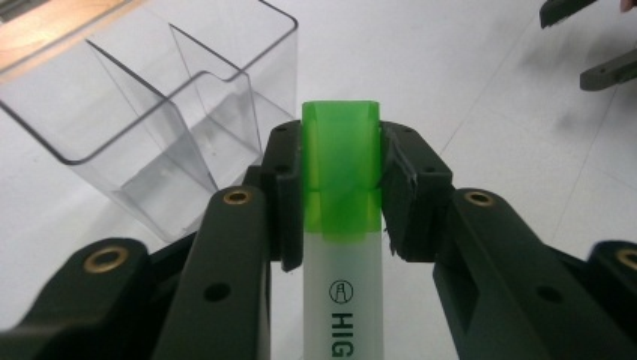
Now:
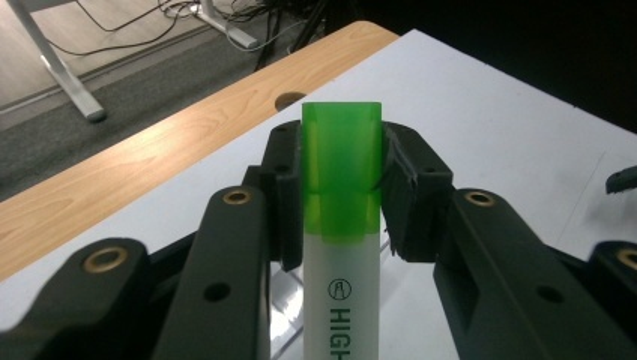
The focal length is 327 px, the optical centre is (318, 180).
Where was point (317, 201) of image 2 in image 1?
moved
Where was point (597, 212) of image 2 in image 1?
[531, 55]
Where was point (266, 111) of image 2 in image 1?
out of view
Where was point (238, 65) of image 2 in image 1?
out of view
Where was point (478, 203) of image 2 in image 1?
on the gripper
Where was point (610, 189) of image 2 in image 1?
[542, 22]
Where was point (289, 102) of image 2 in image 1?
out of view
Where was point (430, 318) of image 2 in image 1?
hidden
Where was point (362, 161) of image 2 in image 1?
moved
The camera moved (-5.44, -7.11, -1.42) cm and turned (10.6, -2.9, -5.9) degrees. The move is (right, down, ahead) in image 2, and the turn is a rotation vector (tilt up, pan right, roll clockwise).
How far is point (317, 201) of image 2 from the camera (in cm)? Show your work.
Same point in image 1: it moved, so can't triangulate
Estimated depth ≈ 9.4 cm
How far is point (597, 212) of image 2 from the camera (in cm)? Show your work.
Same point in image 1: (531, 55)
Lens distortion: small
Corrected for the turn = (531, 55) rotated by (-10.6, 2.9, 5.9) degrees = (553, 140)
Disparity in y = 140 − 212 = -72 px
Pixels from centre = 140 − 180 = -40 px
Depth = (focal length × move down − pixels from centre × move ahead) ÷ disparity = (327 × (-7.11) − (-40) × (-1.42)) ÷ (-72) = (-2324.97 − 56.8) ÷ (-72) = -2381.77 ÷ (-72) = 33.1 cm
